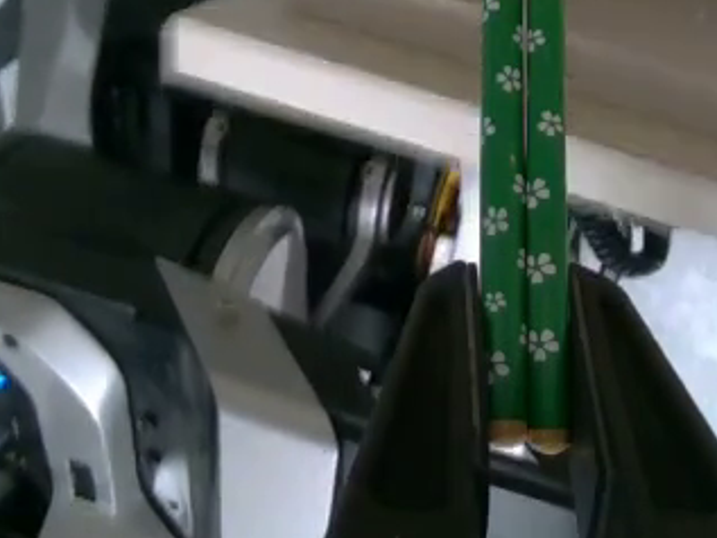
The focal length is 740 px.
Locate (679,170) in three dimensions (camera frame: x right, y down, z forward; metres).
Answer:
(0.091, -0.028, 0.201)

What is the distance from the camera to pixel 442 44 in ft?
0.798

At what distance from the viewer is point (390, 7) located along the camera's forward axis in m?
0.248

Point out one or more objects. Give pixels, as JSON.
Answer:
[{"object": "chopsticks", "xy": [523, 105]}]

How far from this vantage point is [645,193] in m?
0.207

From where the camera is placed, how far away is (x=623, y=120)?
0.719 feet

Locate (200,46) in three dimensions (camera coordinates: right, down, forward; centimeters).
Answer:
(-4.8, -6.9, 24.2)

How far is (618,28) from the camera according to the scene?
0.840ft

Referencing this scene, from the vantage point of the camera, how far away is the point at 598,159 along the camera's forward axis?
0.682ft

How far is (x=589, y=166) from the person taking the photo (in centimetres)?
20.9

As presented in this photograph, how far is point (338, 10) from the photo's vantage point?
0.829 feet
